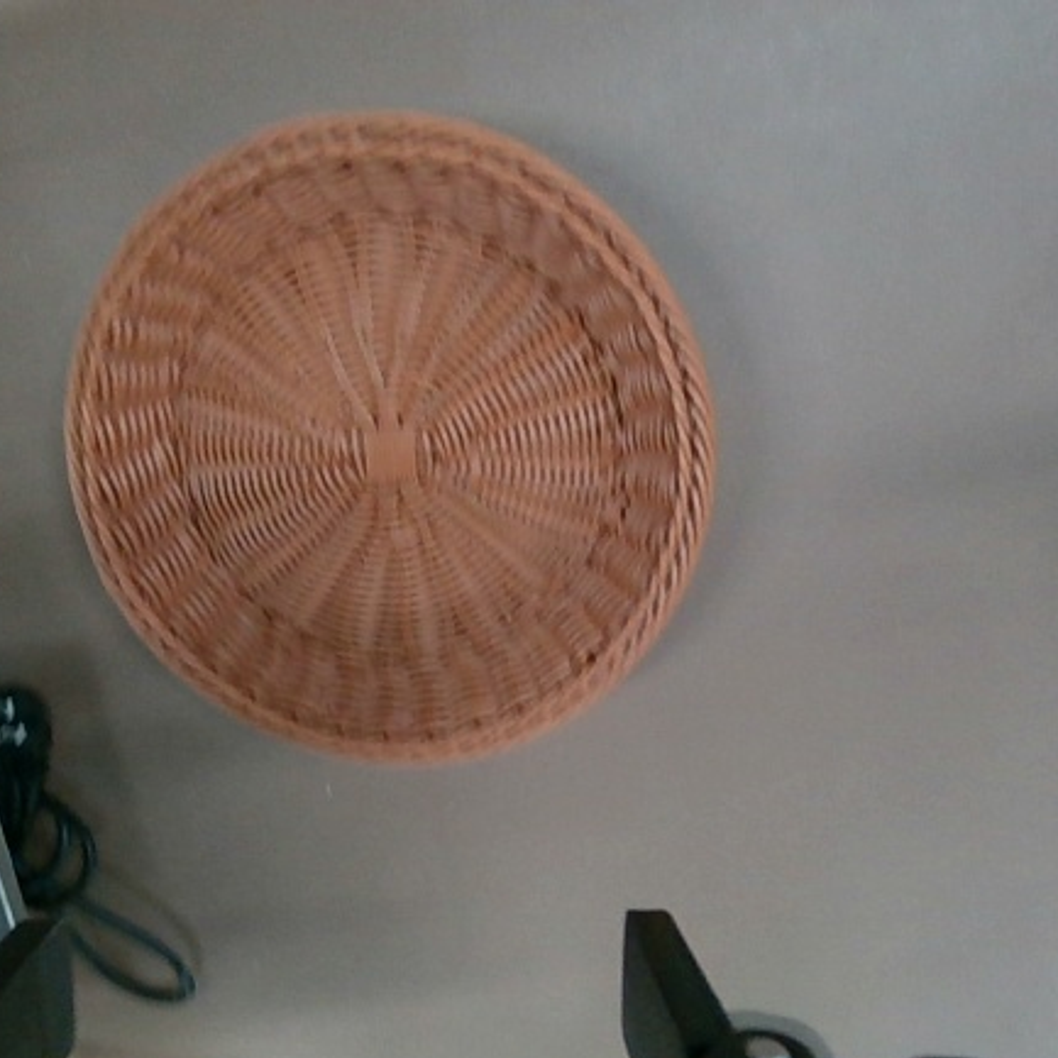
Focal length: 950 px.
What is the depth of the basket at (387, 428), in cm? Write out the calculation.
Real size ≈ 29.1 cm
Edges: (67, 438), (712, 438)
Apparent size = 712 - 67 = 645 px
Distance = focal length · real size / apparent size = 950 · 29.1 / 645 = 42.9 cm
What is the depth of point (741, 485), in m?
0.475
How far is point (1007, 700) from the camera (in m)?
0.505
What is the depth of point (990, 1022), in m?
0.574
